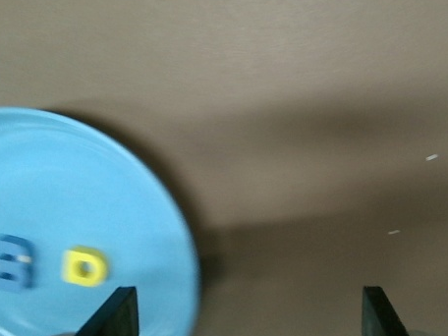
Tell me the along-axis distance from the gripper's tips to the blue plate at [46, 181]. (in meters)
0.073 m.

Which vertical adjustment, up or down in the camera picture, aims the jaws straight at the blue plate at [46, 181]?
Up.

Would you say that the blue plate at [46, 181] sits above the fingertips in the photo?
Yes.

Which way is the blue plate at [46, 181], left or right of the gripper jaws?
Left.

